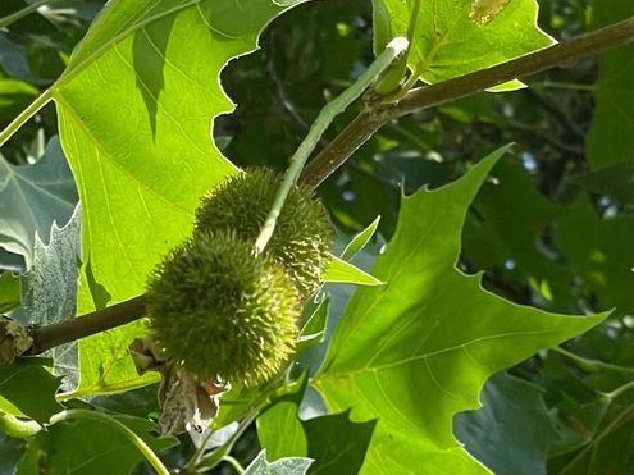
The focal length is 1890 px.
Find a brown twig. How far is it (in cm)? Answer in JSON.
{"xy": [86, 324], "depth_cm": 32.7}
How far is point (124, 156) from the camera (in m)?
0.395
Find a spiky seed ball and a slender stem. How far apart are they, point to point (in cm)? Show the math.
Spiky seed ball: at (223, 309), depth ≈ 32.2 cm
Slender stem: at (319, 132), depth ≈ 32.0 cm
Offset in the image plane ≈ 3.4 cm
Depth offset = 32.2 - 32.0 = 0.2 cm
Straight-line distance = √(offset in the image plane² + depth offset²) = √(3.4² + 0.2²) = 3.4 cm
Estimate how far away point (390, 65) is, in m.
0.350
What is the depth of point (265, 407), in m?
0.458
